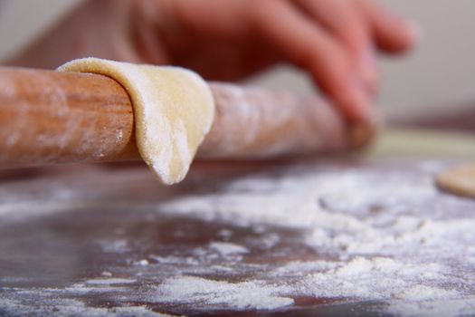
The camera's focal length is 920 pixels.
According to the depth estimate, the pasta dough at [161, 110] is 318mm from the camera.
